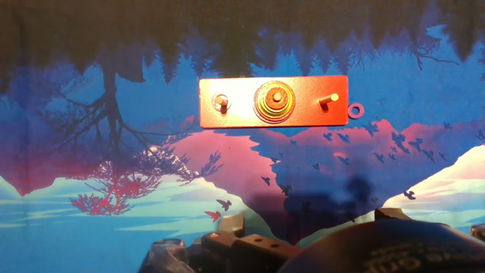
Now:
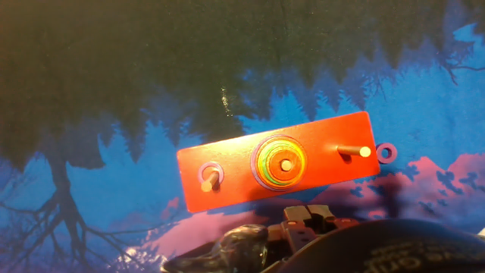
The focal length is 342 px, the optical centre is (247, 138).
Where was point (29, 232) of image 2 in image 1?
[79, 120]
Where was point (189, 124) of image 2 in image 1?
[211, 62]
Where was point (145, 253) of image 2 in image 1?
[164, 152]
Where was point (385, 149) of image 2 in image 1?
[355, 108]
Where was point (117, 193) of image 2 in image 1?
[149, 104]
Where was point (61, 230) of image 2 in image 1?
[104, 123]
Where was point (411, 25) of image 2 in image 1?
[395, 17]
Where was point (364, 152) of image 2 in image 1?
[334, 97]
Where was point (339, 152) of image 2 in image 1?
[319, 102]
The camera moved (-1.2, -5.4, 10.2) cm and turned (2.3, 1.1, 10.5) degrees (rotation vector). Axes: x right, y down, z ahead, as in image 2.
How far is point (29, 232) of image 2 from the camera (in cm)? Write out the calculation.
Match in image 1: (79, 120)
Lens distortion: small
Corrected for the turn = (79, 120) rotated by (-2.3, -1.1, -10.5) degrees = (72, 165)
Shift in y = 165 - 232 = -67 px
Pixels from centre = 165 - 138 = 27 px
Depth = (focal length * move down - pixels from centre * move ahead) / shift = (342 * (-5.4) - 27 * 10.2) / (-67) = (-1846.8 - 275.4) / (-67) = -2122.2 / (-67) = 31.7 cm
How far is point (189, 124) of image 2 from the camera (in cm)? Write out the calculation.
Match in image 1: (211, 62)
Lens distortion: small
Corrected for the turn = (211, 62) rotated by (-2.3, -1.1, -10.5) degrees = (193, 84)
Shift in y = 84 - 124 = -40 px
Pixels from centre = 84 - 138 = -54 px
Depth = (focal length * move down - pixels from centre * move ahead) / shift = (342 * (-5.4) - (-54) * 10.2) / (-40) = (-1846.8 - (-550.8)) / (-40) = -1296 / (-40) = 32.4 cm
